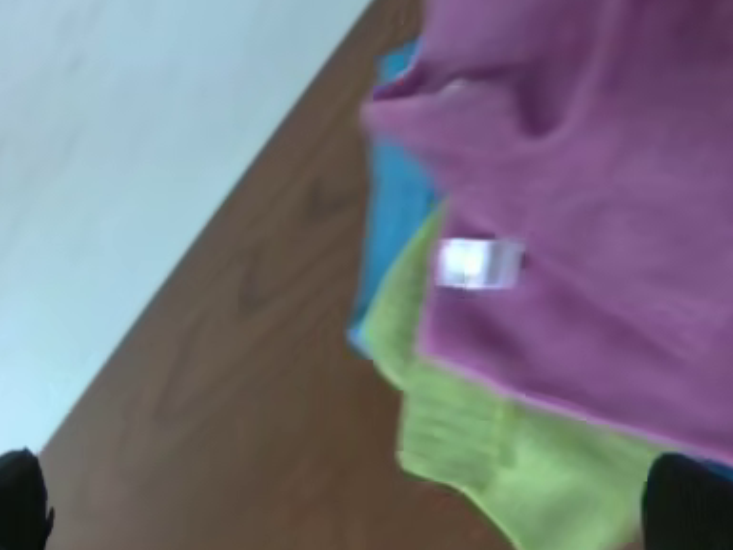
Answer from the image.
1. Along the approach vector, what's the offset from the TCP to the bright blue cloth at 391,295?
17.2 cm.
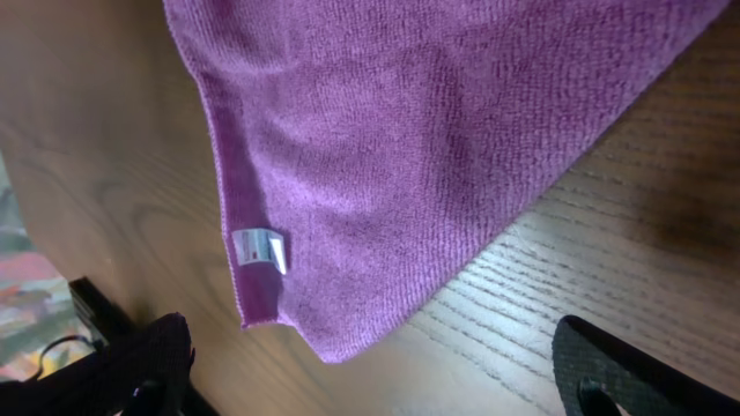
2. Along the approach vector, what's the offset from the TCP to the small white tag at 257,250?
10.6 cm.
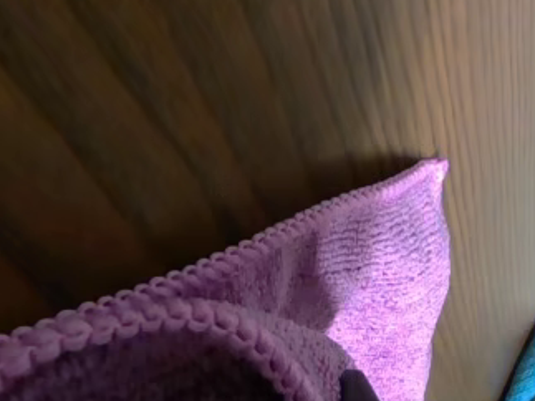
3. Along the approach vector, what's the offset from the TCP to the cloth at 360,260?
4.1 cm.
